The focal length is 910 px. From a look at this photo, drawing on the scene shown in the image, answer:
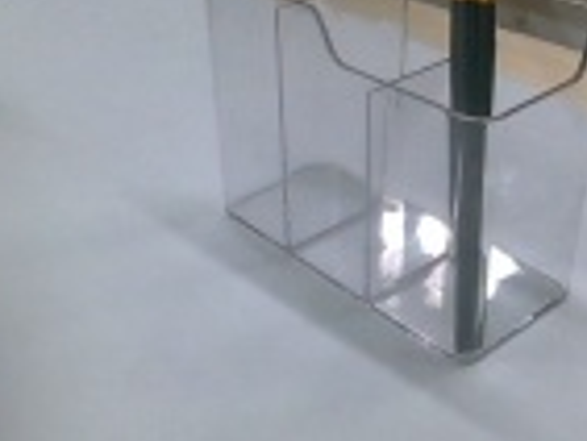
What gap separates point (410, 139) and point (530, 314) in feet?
0.259

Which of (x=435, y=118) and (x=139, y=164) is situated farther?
(x=139, y=164)

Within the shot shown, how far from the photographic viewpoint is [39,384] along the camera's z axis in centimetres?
27.7

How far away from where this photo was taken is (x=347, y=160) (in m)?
0.280

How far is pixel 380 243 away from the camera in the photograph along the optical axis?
0.283m

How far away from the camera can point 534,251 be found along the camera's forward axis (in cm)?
27.7

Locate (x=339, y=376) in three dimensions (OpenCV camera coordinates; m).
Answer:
(0.014, 0.048, 0.277)

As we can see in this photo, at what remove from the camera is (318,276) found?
320mm

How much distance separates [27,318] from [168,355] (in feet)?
0.178

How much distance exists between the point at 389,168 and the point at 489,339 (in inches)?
2.49

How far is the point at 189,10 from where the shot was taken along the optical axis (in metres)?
0.554

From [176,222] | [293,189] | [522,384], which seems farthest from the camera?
[176,222]

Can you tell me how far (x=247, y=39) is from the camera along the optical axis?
29.8cm

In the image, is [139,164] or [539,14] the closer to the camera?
[539,14]

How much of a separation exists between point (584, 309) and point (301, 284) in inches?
3.76

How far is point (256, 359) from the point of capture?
0.284 metres

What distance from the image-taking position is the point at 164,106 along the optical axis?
44.2 centimetres

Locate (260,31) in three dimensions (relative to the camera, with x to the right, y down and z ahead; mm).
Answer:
(-11, -61, 290)

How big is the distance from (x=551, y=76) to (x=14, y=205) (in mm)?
215

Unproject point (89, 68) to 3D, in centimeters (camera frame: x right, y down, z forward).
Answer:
(-10.9, -8.2, 48.4)

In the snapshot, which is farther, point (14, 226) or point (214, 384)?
point (14, 226)

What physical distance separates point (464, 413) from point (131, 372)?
10.2 cm

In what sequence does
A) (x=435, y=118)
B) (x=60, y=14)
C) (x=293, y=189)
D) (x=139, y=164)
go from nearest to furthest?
(x=435, y=118), (x=293, y=189), (x=139, y=164), (x=60, y=14)
